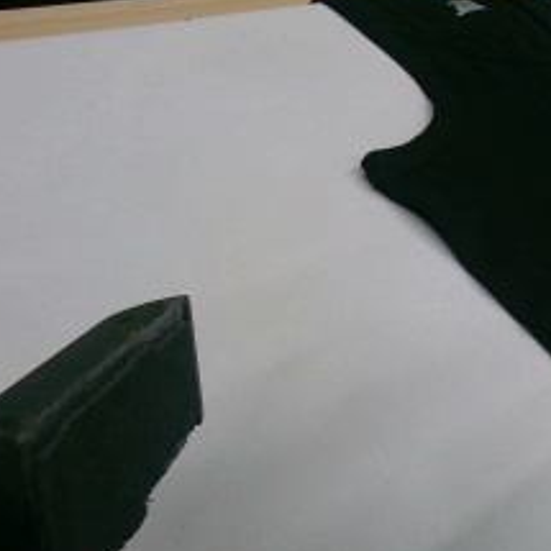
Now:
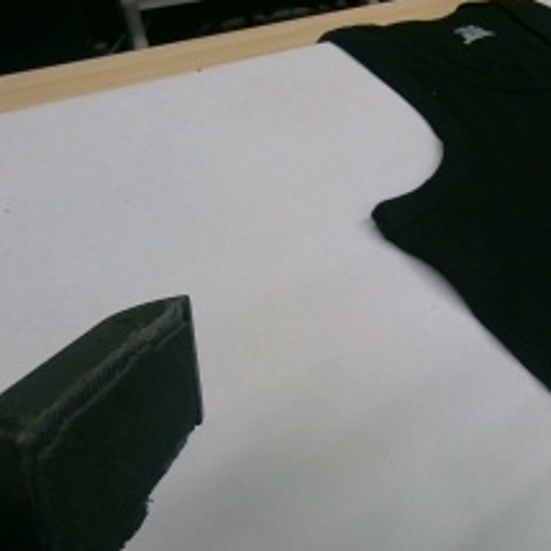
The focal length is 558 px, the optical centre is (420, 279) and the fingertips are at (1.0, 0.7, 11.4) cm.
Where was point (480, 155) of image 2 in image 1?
[470, 117]
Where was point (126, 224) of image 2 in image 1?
[109, 160]
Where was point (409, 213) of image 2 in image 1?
[398, 165]
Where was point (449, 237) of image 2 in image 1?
[438, 190]
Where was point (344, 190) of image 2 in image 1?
[333, 140]
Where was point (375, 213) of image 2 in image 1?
[364, 164]
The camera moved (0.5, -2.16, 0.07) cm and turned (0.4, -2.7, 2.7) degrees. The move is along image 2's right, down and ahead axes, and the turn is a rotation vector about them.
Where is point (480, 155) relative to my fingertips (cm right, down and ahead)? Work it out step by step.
In image 1: (470, 117)
Lens distortion: small
With the camera's turn undone = (470, 117) rotated by (-0.4, 2.7, -2.7) degrees = (489, 118)
Parallax in y = 118 - 155 = -37 px
Pixels from centre = 118 - 279 = -161 px
Depth = (focal length * move down - pixels from centre * move ahead) / parallax = (558 * (-2.16) - (-161) * 0.07) / (-37) = (-1205.28 - (-11.27)) / (-37) = -1194.01 / (-37) = 32.3 cm
Right of the camera = (x - centre x) * depth / focal length = (480 - 420) * 32.3 / 558 = 3.5 cm
Down from the camera = (y - centre y) * depth / focal length = (155 - 279) * 32.3 / 558 = -7.2 cm
Offset = (right, down, depth) - fingertips = (3.5, -7.2, 32.3) - (1.0, 0.7, 11.4) = (2.5, -7.9, 20.9) cm
Between the fingers? no
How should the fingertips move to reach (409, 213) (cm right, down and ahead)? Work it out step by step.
In image 1: (398, 165)
Lens distortion: small
With the camera's turn undone = (398, 165) rotated by (-0.4, 2.7, -2.7) degrees = (419, 170)
Parallax in y = 170 - 213 = -43 px
Pixels from centre = 170 - 279 = -109 px
Depth = (focal length * move down - pixels from centre * move ahead) / parallax = (558 * (-2.16) - (-109) * 0.07) / (-43) = (-1205.28 - (-7.63)) / (-43) = -1197.65 / (-43) = 27.9 cm
Right of the camera = (x - centre x) * depth / focal length = (409 - 420) * 27.9 / 558 = -0.5 cm
Down from the camera = (y - centre y) * depth / focal length = (213 - 279) * 27.9 / 558 = -3.3 cm
Offset = (right, down, depth) - fingertips = (-0.5, -3.3, 27.9) - (1.0, 0.7, 11.4) = (-1.5, -4.0, 16.5) cm
Between the fingers? no
